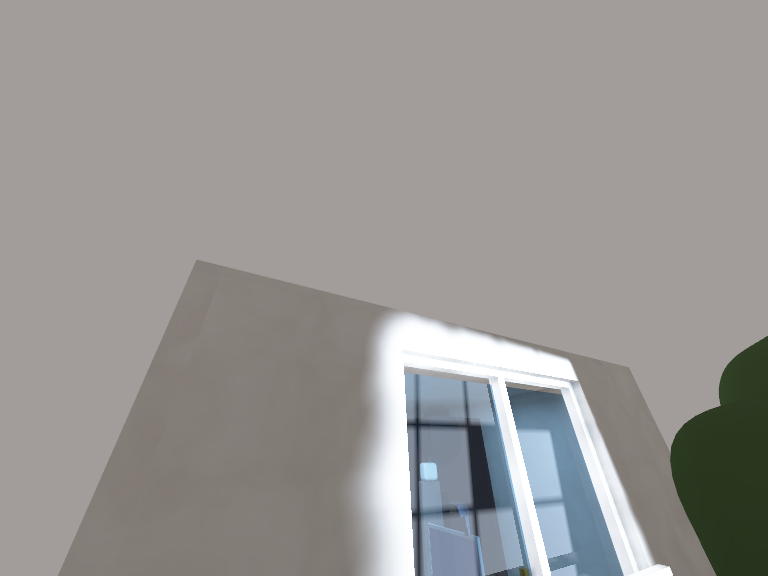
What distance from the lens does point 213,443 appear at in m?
1.050

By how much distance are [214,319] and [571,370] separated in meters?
2.857

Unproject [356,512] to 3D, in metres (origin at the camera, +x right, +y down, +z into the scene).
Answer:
(-0.118, 0.961, 1.172)

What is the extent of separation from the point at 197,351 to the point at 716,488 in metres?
1.464

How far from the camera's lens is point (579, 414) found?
2.378 m

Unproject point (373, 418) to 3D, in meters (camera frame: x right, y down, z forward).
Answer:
(-0.054, 0.668, 1.400)

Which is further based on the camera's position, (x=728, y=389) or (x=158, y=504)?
(x=158, y=504)

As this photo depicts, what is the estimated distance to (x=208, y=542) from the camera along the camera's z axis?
3.032 ft

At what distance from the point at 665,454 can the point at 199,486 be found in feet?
12.572

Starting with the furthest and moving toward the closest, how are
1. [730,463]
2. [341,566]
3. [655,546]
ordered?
[655,546] > [341,566] > [730,463]

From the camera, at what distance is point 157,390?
1.043m

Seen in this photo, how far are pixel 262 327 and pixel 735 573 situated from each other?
1442 mm

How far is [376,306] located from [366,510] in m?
1.019

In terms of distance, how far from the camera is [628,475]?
2192 mm

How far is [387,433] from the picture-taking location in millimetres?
1399

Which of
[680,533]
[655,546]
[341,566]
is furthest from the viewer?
[680,533]

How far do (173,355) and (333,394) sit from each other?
702 mm

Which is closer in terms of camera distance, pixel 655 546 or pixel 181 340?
pixel 181 340

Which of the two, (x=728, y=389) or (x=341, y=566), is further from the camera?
(x=341, y=566)

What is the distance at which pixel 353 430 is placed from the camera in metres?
1.324

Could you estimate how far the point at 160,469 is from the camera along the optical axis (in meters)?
0.950

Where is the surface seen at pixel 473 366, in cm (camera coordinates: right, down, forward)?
(66.3, 58.1, 202.6)

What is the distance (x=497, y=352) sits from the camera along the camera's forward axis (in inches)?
83.39
